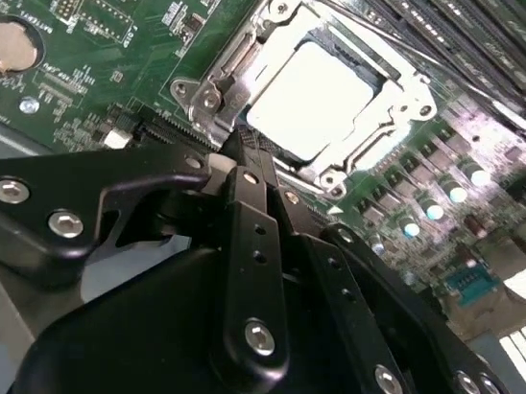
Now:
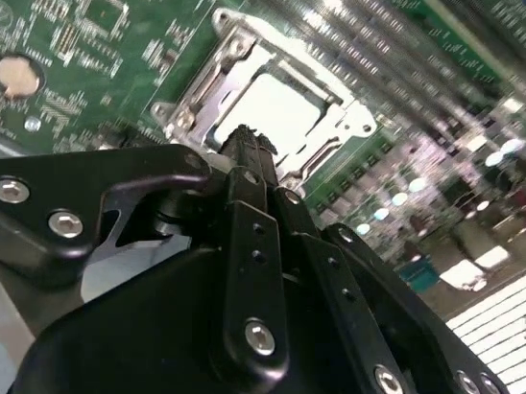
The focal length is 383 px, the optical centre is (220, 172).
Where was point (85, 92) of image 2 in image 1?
[92, 66]
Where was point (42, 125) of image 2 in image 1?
[41, 106]
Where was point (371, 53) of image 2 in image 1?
[441, 15]
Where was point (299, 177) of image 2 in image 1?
[342, 170]
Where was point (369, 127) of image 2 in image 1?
[429, 109]
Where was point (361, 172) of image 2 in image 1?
[415, 163]
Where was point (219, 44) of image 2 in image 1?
[255, 6]
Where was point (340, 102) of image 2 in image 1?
[397, 78]
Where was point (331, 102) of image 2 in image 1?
[386, 78]
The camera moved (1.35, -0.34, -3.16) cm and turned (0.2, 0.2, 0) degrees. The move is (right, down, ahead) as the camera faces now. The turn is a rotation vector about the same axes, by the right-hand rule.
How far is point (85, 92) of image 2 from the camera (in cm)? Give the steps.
Same point in image 1: (92, 66)
Lens distortion: small
Corrected for the turn = (92, 66) rotated by (-0.2, -0.2, 0) degrees = (91, 67)
Shift in y = 67 − 92 = -25 px
Pixels from centre = 67 − 172 = -105 px
Depth = (focal length × move down − pixels from centre × move ahead) ÷ shift = (383 × (-0.34) − (-105) × (-3.16)) ÷ (-25) = (-130.22 − 331.8) ÷ (-25) = -462.02 ÷ (-25) = 18.5 cm
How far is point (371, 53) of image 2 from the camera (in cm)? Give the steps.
Same point in image 1: (441, 15)
Lens distortion: small
Corrected for the turn = (441, 15) rotated by (-0.2, -0.2, 0) degrees = (439, 17)
Shift in x = 439 − 371 = 68 px
Pixels from centre = 439 − 220 = 219 px
Depth = (focal length × move right − pixels from centre × move ahead) ÷ shift = (383 × 1.35 − 219 × (-3.16)) ÷ 68 = (517.05 − (-692.04)) ÷ 68 = 1209.09 ÷ 68 = 17.8 cm
